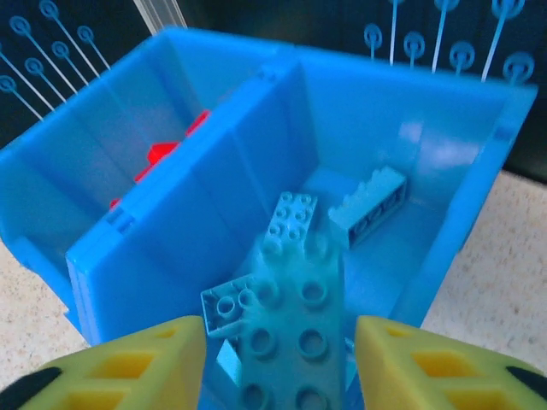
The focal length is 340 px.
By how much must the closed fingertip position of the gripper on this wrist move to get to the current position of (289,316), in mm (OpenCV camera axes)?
(3, -1, 12)

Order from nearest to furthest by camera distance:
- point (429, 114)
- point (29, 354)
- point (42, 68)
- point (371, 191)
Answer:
point (429, 114) < point (371, 191) < point (29, 354) < point (42, 68)

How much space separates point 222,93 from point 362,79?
157 millimetres

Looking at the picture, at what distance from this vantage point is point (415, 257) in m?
0.243

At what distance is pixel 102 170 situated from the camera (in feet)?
1.021

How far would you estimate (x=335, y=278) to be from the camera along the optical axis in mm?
109

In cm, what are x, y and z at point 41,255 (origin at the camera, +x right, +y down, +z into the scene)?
(-18.3, 3.7, 26.0)

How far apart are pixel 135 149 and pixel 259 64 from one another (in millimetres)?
153

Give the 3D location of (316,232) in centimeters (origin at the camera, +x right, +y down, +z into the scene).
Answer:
(3.4, 2.0, 27.2)

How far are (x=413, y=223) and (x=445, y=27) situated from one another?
0.142 metres

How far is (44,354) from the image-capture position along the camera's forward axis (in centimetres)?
27.2

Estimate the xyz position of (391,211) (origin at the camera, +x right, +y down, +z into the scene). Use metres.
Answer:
(0.092, 0.002, 0.264)

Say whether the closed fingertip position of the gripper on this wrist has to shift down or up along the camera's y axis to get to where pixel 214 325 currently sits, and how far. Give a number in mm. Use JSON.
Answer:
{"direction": "down", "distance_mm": 46}

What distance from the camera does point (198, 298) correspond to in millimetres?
248

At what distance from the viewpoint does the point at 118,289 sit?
0.611ft

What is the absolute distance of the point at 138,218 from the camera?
181mm

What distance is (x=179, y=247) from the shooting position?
0.694 ft

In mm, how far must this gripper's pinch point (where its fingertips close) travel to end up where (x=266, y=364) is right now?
14

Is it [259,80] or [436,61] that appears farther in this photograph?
[436,61]

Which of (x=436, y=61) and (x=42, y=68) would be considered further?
(x=42, y=68)

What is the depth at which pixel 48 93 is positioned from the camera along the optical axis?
419 mm

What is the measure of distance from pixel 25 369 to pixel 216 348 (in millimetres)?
172

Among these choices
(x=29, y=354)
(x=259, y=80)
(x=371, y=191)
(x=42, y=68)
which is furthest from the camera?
(x=42, y=68)

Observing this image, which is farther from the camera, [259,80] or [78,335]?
[78,335]

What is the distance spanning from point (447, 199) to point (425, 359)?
19.7cm

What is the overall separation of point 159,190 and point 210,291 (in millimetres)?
87

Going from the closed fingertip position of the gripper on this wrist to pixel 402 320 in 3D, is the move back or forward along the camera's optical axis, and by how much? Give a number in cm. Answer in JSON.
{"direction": "forward", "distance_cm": 2.8}
